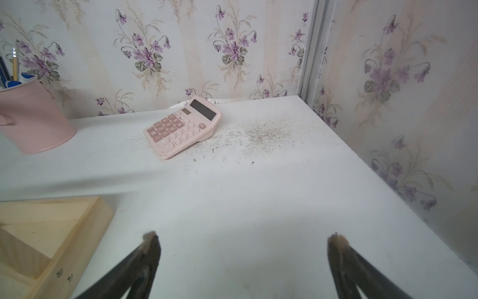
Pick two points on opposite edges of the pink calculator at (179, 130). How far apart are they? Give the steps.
True size ≈ 14.6 cm
Opposite edges: (153, 148), (215, 107)
Size in the image = √((215 - 153)² + (148 - 107)²) = 74 px
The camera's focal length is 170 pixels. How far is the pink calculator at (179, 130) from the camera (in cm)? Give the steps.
Distance from the camera = focal length · true size / size in the image = 170 · 14.6 / 74 = 33.5 cm
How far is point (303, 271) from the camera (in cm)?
17.8
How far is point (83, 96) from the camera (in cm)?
43.2
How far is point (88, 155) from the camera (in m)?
0.32
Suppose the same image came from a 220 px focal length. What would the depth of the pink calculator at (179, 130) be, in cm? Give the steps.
Distance from the camera = focal length · true size / size in the image = 220 · 14.6 / 74 = 43.4 cm
